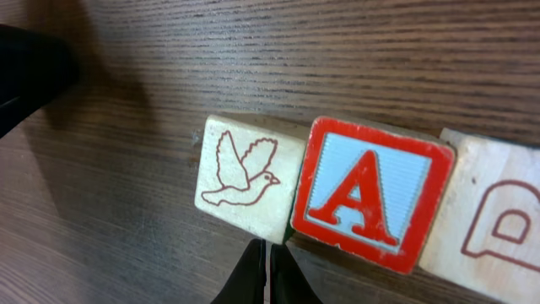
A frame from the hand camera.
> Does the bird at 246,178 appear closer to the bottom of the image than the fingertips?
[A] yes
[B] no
B
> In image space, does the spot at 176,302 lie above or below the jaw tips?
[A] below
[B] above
A
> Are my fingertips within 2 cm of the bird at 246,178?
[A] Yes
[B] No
B
